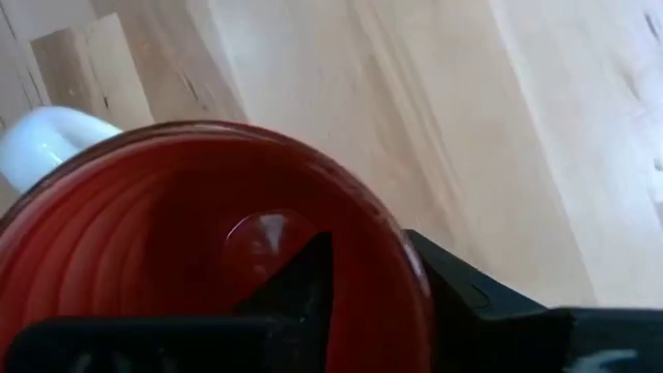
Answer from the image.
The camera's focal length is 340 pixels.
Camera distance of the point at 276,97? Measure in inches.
6.6 in
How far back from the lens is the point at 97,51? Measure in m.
0.164 m
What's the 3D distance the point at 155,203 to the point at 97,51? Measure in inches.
4.3 in
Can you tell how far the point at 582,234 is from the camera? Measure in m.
0.169 m
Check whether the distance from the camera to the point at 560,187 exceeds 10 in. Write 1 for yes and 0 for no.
0
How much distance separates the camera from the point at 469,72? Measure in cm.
17.0 cm
